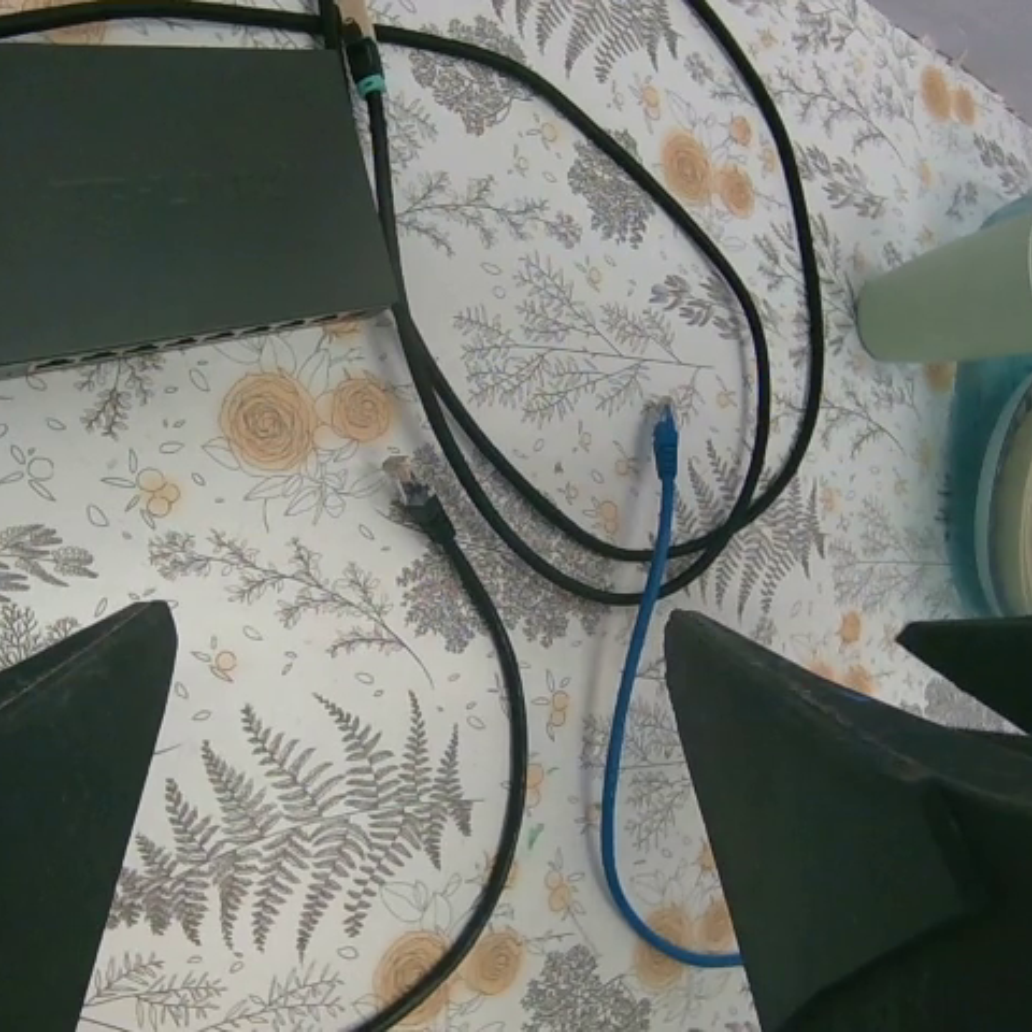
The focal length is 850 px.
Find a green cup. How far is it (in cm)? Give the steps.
Location: (1007, 289)
Endpoints: (956, 241), (994, 355)
Apparent span = √((994 - 956)² + (355 - 241)²) = 120 px
Real span ≈ 6.9 cm
Distance from the camera = focal length × real span / apparent span = 850 × 6.9 / 120 = 48.9 cm
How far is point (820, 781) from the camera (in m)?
0.092
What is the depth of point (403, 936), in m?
0.348
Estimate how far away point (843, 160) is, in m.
0.539
